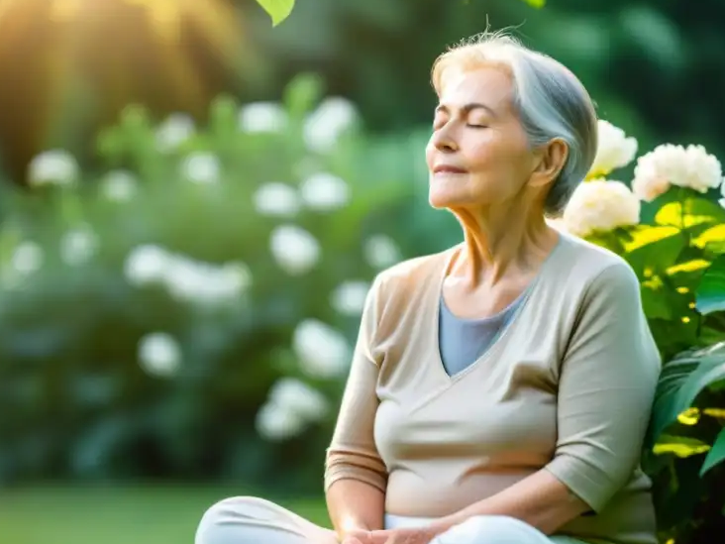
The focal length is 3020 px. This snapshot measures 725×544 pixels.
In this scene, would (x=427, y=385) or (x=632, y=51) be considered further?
(x=632, y=51)

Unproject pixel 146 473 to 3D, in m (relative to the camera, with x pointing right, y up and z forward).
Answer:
(-0.86, -0.80, 12.02)

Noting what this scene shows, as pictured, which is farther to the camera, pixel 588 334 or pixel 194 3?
pixel 194 3

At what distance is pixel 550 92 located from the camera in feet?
18.7

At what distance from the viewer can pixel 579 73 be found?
66.6 ft

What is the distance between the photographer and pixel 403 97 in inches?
839

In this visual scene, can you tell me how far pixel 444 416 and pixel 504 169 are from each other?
1.56 ft

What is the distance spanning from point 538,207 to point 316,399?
540 cm

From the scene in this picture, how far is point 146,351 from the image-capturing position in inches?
454

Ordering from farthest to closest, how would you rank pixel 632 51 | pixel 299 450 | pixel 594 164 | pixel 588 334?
pixel 632 51, pixel 299 450, pixel 594 164, pixel 588 334

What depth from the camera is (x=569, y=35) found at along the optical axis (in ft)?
67.1

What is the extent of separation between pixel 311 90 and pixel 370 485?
25.7ft

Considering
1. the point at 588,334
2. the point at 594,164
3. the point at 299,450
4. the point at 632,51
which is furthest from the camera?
the point at 632,51

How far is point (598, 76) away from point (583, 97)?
15.0m

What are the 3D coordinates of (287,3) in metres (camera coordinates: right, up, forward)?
(-0.14, 0.51, 5.73)

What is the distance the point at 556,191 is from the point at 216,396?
19.8 ft

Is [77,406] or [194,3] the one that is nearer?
[77,406]

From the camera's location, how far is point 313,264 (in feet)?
39.2

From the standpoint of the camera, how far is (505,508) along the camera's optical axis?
5288 millimetres

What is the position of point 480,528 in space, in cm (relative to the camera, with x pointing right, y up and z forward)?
(20, -43, 505)

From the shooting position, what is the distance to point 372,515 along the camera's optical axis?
19.2ft

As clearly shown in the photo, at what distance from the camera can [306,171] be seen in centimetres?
1278

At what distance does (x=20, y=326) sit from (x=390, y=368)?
638 cm
